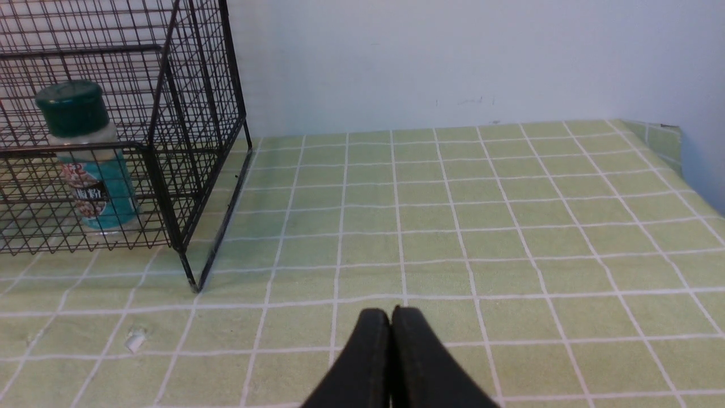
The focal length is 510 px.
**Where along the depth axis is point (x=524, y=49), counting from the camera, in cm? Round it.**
53 cm.

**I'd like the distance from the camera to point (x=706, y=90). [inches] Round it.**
22 in.

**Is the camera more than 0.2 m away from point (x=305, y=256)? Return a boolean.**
True

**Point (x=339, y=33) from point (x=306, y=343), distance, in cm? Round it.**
33 cm.

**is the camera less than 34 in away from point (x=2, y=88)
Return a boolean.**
True

